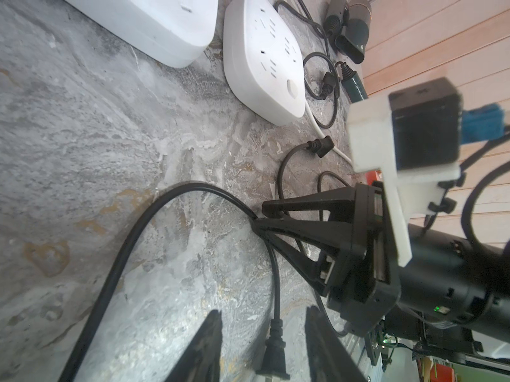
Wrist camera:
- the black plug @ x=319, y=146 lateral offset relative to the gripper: right: 0.073 metres
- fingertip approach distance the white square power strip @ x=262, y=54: 0.150 metres
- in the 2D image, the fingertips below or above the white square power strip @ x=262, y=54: below
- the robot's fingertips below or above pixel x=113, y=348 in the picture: above
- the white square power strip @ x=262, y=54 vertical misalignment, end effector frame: up: 0.106 metres
